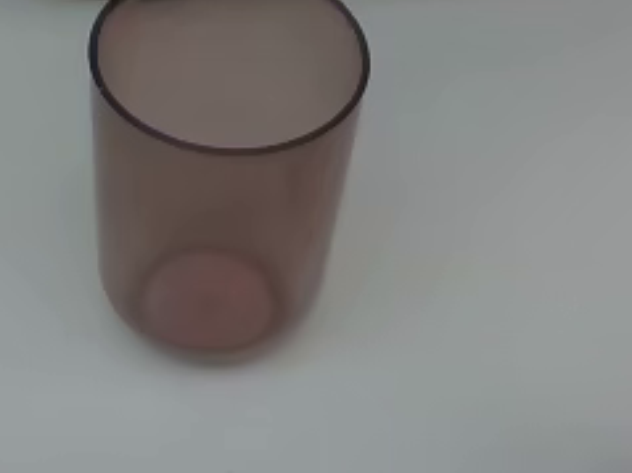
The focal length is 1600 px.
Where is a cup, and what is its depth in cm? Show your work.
Location: (226, 167)
Opposite edges: (93, 162), (347, 162)
Size in pixels = 347 - 93 = 254 px
True size ≈ 6.6 cm
Depth = focal length * true size / size in pixels = 1600 * 6.6 / 254 = 41.6 cm
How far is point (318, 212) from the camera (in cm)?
41.0
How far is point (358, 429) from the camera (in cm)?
44.6
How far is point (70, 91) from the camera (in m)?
0.53
